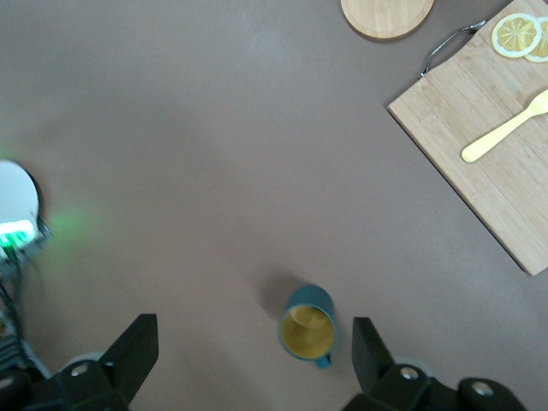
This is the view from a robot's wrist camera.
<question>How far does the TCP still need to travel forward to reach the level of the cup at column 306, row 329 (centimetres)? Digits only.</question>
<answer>34.6</answer>
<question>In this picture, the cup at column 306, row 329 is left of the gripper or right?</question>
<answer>right</answer>
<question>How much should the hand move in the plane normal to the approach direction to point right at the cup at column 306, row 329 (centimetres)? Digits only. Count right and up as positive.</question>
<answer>[5.7, -15.8]</answer>
